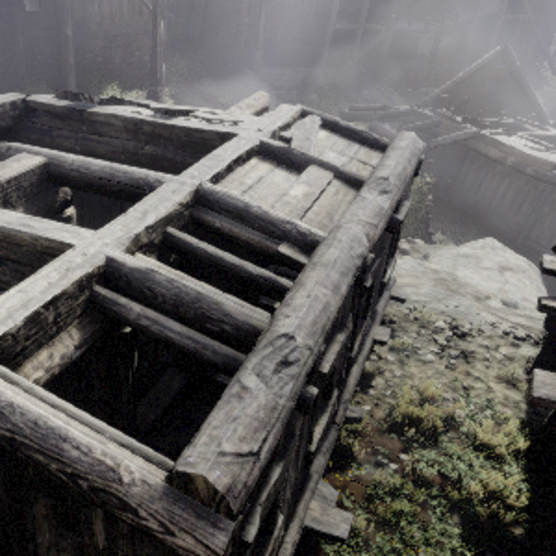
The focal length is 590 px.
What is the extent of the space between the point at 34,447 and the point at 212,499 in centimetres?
127

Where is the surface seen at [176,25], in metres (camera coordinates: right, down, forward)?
(-7.09, -16.70, 42.07)

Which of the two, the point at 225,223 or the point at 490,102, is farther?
the point at 490,102

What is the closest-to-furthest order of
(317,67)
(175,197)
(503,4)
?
(175,197), (317,67), (503,4)

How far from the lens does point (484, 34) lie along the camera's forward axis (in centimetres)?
5283

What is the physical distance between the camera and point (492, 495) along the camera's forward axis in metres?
8.58

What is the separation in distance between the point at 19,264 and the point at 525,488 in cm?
742

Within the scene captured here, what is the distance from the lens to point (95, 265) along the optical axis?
5560 millimetres

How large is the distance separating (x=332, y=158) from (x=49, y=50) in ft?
81.0

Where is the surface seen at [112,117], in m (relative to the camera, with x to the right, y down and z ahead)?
(-2.86, -2.67, 10.22)

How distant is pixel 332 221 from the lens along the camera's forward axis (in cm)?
828

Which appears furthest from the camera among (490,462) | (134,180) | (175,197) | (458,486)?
(490,462)

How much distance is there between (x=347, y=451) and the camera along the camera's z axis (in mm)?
8957

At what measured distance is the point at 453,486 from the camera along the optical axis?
8564 millimetres

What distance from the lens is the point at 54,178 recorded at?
26.2 ft

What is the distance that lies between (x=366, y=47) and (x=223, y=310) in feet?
133

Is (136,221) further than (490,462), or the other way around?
(490,462)

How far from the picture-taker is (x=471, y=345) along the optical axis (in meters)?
12.1

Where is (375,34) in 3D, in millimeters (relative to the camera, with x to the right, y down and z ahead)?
(6315, -16545, 45531)

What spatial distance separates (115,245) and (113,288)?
0.49 meters

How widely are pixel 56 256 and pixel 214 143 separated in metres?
4.52

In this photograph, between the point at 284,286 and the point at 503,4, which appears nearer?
the point at 284,286

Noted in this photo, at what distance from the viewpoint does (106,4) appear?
97.8ft
